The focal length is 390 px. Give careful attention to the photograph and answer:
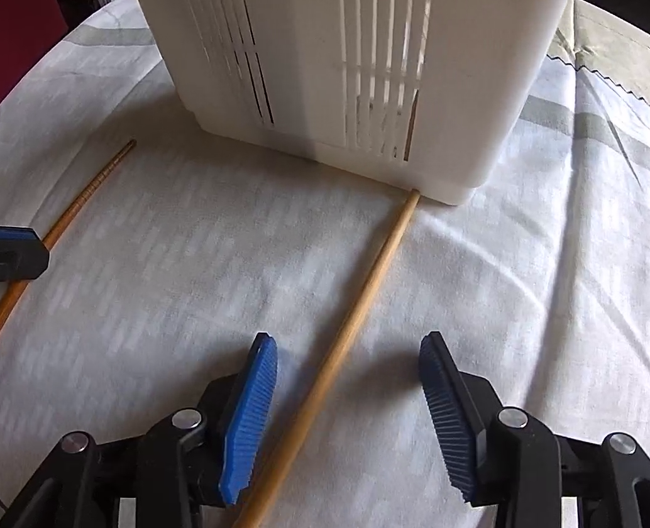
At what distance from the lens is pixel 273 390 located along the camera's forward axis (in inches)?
4.87

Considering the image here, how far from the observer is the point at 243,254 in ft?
0.47

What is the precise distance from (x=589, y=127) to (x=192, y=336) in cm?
21.5

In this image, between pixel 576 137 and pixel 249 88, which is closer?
pixel 249 88

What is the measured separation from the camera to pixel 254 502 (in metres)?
0.11

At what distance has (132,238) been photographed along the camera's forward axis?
5.97 inches

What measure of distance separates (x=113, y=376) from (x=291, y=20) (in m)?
0.14

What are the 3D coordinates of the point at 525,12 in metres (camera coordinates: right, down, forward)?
(0.043, -0.055, 0.063)

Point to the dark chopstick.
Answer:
(0, 315)

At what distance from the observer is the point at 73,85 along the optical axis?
20.7 cm

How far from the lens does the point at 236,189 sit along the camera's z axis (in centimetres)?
15.7

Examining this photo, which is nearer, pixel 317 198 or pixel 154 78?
pixel 317 198

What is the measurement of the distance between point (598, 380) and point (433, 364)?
0.239ft

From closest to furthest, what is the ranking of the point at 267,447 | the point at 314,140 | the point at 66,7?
the point at 267,447 → the point at 314,140 → the point at 66,7

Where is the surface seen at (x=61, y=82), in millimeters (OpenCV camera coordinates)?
(-195, -130, 212)

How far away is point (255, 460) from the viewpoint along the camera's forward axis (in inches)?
4.52

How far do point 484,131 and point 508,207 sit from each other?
0.05 m

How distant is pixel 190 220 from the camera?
15.3cm
